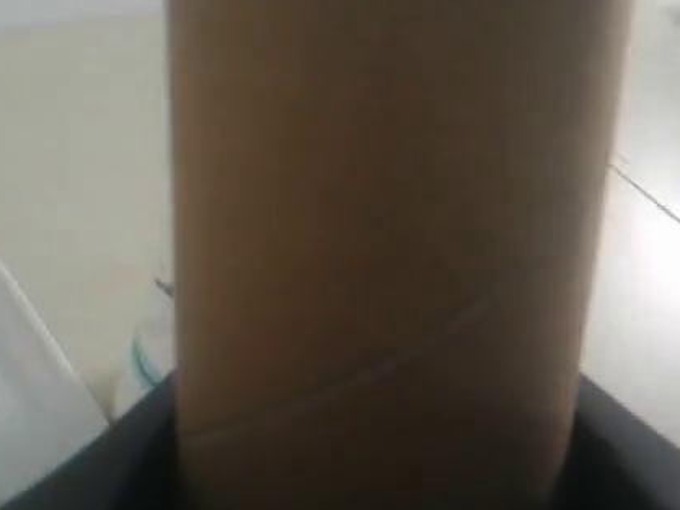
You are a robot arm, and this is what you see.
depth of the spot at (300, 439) Relative to the camera, the spot at (300, 439) sits at a depth of 82mm.
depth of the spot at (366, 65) Relative to the camera, the spot at (366, 65) sits at a depth of 70mm.
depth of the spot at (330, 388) Relative to the camera, the spot at (330, 388) sits at a depth of 80mm.
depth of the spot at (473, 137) Relative to the camera, the spot at (473, 137) sits at a depth of 73mm.
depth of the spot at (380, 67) Relative to the camera, the spot at (380, 67) sits at a depth of 70mm.
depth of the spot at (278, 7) Relative to the camera, the spot at (278, 7) sits at a depth of 70mm.
